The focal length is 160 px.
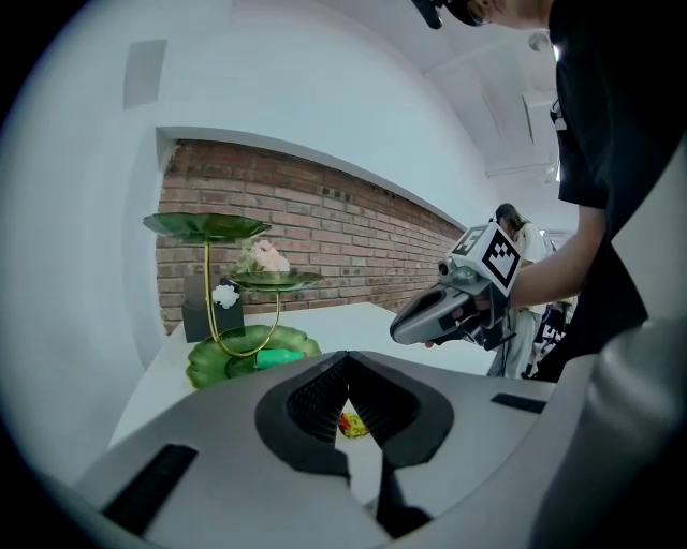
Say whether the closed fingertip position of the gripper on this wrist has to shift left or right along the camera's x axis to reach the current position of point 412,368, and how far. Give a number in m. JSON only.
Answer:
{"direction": "right", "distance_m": 0.029}

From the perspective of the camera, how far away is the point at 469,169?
1.567 meters

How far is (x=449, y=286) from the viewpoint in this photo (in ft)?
0.662

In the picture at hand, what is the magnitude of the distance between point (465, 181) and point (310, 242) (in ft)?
6.364

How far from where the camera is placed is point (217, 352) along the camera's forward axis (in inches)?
10.44

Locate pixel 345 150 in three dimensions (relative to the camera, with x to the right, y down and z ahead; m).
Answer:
(0.003, -0.564, 0.635)

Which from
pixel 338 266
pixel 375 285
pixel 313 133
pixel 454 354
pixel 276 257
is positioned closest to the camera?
pixel 454 354

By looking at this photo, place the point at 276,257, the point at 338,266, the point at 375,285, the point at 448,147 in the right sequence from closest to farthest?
the point at 276,257
the point at 338,266
the point at 375,285
the point at 448,147

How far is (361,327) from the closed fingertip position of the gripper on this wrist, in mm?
437

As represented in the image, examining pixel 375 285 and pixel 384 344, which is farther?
pixel 375 285

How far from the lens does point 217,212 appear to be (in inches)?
20.48

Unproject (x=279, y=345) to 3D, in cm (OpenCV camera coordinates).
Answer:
(-15.1, 16.7, 34.5)

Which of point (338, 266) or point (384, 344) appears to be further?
point (338, 266)

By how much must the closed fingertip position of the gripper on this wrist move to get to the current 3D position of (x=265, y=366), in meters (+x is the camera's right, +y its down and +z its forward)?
(-0.151, 0.115, 0.145)

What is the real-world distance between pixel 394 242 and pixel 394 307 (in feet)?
1.524

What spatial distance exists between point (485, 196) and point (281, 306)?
3330 mm

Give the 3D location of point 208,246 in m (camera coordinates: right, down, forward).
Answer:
(-0.182, -0.038, 0.179)

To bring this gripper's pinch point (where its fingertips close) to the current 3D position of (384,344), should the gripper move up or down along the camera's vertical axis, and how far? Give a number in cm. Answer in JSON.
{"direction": "down", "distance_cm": 14.2}

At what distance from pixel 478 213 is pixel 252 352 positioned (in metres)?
2.725

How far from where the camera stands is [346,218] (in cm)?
84.4

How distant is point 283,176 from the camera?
64.0cm

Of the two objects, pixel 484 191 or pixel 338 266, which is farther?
pixel 484 191

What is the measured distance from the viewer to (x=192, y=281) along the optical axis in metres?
0.342

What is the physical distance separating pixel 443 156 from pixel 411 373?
1.794 m

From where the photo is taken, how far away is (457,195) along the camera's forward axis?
1.347 m

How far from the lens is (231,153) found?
0.499m

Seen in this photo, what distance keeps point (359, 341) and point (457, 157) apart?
6.957 feet
